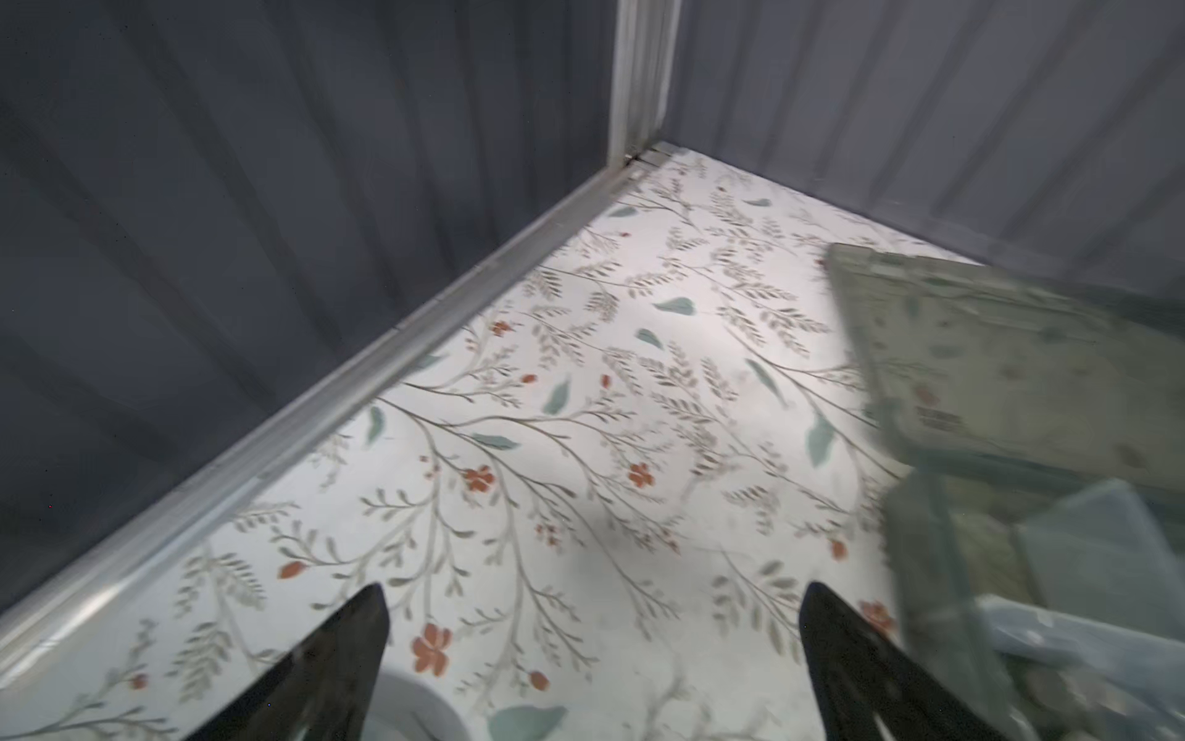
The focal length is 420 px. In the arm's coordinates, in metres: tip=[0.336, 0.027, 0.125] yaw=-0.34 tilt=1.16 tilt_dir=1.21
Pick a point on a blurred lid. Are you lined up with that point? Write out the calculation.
Blurred lid: at (1000, 359)
Spot straight below the gripper: (579, 667)
Gap right in the image ≈ 0.297 m
Gap up in the image ≈ 0.172 m
Image right, in the arm's axes = (cos(yaw), sin(yaw)) = (cos(-0.34), sin(-0.34)) = (0.943, -0.333)
Image up, in the arm's axes = (-sin(yaw), cos(yaw)) = (0.333, 0.943)
Move = gap right × image right + gap up × image up = 0.297 × (0.943, -0.333) + 0.172 × (0.333, 0.943) = (0.337, 0.063) m
Target = tip + move = (0.336, 0.027) + (0.337, 0.063) = (0.673, 0.090) m
Distance to move = √(0.337² + 0.063²) = 0.343 m
Lined up (within 0.02 m)? 0.343 ≥ 0.02, so no
